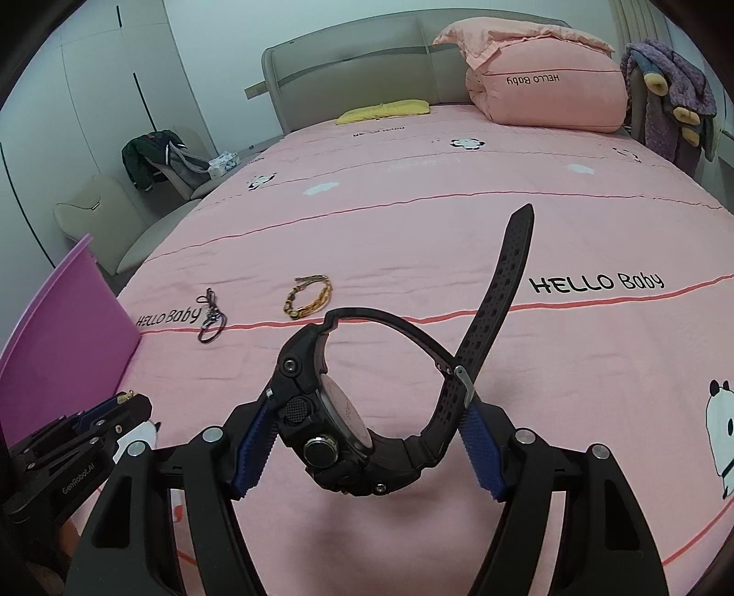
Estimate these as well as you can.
Prompt: Give me the range from the camera to pixel column 531, row 251. Use centimetres.
Response: 27.4 cm

Prompt: Give me the range from the camera to pixel column 298, row 139. Use centimetres.
Response: 111.8 cm

Prompt: Give me the range from the camera to pixel column 517, row 235. Use centimetres.
Response: 10.5 cm

Prompt: Give me the range from the camera to pixel column 559, row 296. Use centimetres.
Response: 22.3 cm

